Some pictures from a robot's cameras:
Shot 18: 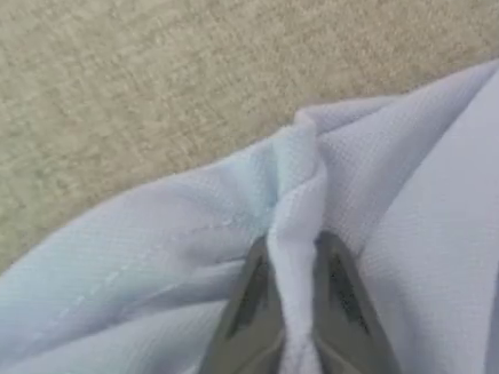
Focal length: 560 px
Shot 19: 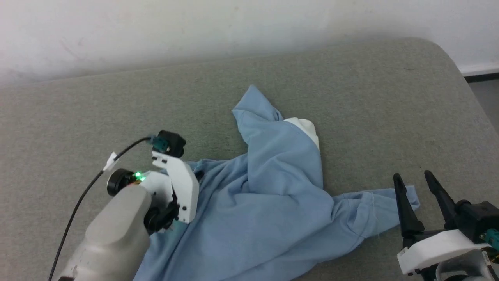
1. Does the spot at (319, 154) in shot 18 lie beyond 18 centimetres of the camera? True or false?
False
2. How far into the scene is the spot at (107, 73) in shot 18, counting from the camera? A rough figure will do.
12 centimetres
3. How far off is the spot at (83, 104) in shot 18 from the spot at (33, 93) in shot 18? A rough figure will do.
1 centimetre
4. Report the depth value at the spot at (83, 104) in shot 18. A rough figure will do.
12 centimetres
